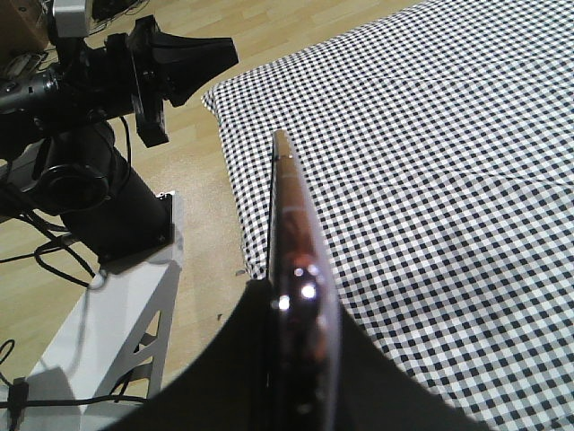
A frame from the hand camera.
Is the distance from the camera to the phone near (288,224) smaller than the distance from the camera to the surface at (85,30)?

yes

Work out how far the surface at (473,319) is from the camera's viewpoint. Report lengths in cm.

65.0 cm

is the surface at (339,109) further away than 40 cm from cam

yes

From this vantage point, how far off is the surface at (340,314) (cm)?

9.3 cm

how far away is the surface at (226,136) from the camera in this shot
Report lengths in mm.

1097 mm

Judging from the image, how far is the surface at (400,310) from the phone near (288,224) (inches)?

24.5 in

